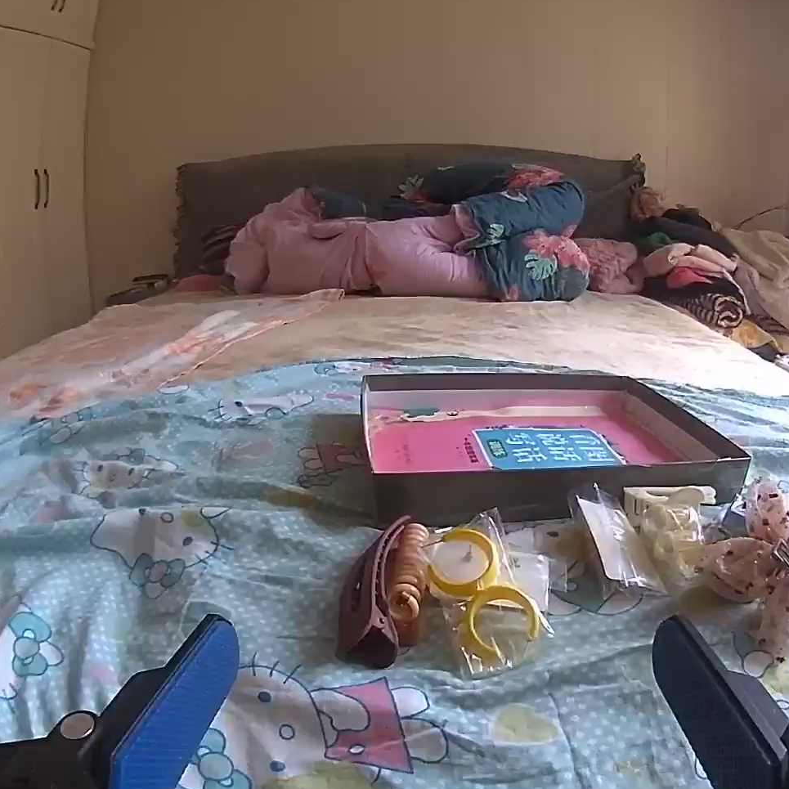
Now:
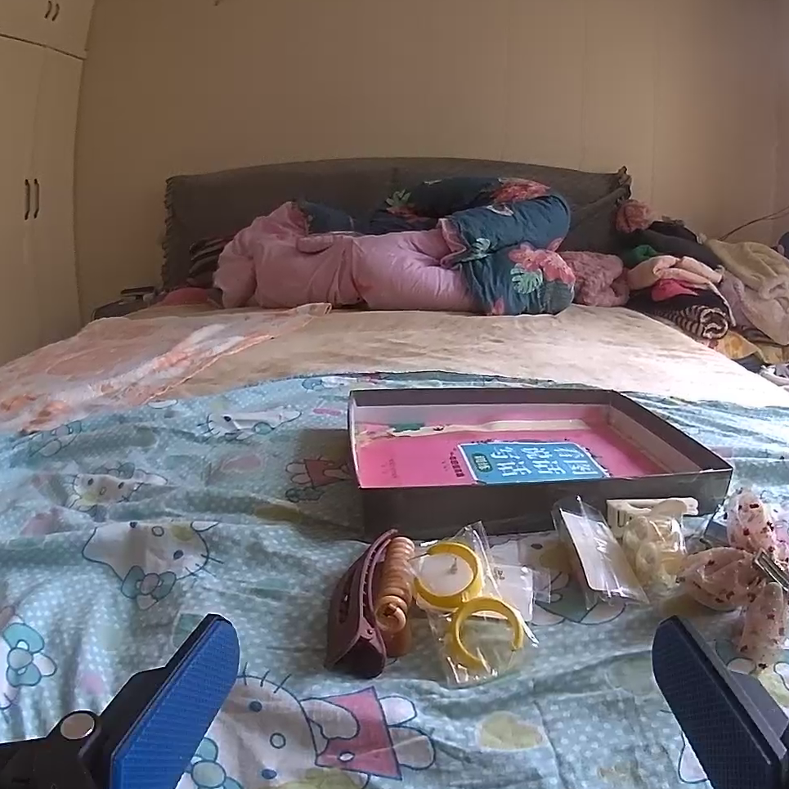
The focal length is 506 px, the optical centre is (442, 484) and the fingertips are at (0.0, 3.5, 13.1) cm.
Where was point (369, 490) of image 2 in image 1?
[382, 475]
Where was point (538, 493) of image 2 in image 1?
[554, 480]
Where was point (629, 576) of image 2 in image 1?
[646, 565]
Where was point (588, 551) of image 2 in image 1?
[605, 539]
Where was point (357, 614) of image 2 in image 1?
[369, 603]
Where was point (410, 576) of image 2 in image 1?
[423, 563]
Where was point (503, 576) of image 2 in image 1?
[518, 564]
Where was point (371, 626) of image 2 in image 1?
[384, 615]
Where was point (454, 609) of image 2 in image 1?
[468, 598]
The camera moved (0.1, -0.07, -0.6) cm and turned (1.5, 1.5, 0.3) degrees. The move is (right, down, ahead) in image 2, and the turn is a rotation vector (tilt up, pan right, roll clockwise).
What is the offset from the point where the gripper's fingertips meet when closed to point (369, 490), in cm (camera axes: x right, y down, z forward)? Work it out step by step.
In image 1: (382, 475)
Lens distortion: small
With the camera's turn undone = (382, 475) rotated by (-1.5, -1.5, -0.3) degrees = (369, 489)
Parallax in y = 489 − 490 = -1 px, too small to triangulate
Estimated depth ≈ 30.9 cm
Right of the camera = (x − centre x) × depth ÷ focal length = (369 − 442) × 30.9 ÷ 506 = -4.5 cm
Down from the camera = (y − centre y) × depth ÷ focal length = (490 − 484) × 30.9 ÷ 506 = 0.4 cm
From the fingertips = (right, down, depth) − fingertips = (-4.5, 0.4, 30.9) − (0.0, 3.5, 13.1) = (-4.5, -3.1, 17.8) cm
Would closing now pinch that exact spot? no
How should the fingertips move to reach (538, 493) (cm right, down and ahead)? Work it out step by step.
In image 1: (554, 480)
Lens distortion: small
With the camera's turn undone = (554, 480) rotated by (-1.5, -1.5, -0.3) degrees = (540, 493)
Parallax in x = 540 − 538 = 2 px, too small to triangulate
Estimated depth ≈ 33.1 cm
Right of the camera = (x − centre x) × depth ÷ focal length = (538 − 442) × 33.1 ÷ 506 = 6.3 cm
Down from the camera = (y − centre y) × depth ÷ focal length = (493 − 484) × 33.1 ÷ 506 = 0.6 cm
From the fingertips = (right, down, depth) − fingertips = (6.3, 0.6, 33.1) − (0.0, 3.5, 13.1) = (6.3, -2.9, 20.0) cm
Would closing now pinch that exact spot? no
